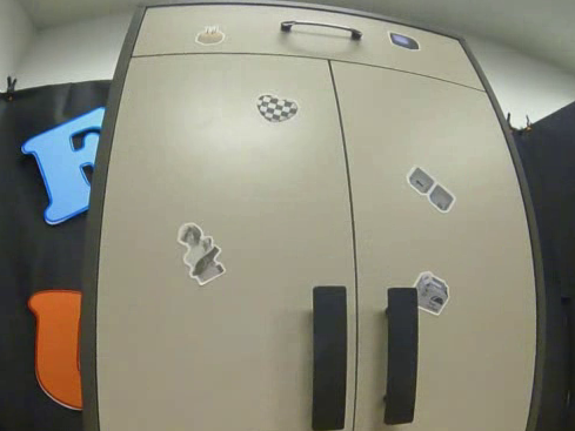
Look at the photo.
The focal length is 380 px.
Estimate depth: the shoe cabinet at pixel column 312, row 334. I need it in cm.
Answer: 31.5 cm
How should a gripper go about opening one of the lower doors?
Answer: Grip its black vertical handle and pull gently.
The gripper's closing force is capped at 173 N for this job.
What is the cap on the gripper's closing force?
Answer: 173 N
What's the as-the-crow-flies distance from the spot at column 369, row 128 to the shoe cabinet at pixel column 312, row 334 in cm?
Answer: 25.3 cm
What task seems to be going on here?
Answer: The camera is facing a closed cabinet, perhaps to open it, but no action is clearly under way.
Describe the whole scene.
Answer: A beige cabinet with dark edges fills most of the view, with two doors with black handles below a panel with a thin metal handle. Several small stickers are scattered over its front. Black cloth hangs on either side, with a blue letter and an orange letter-like shape on the left.
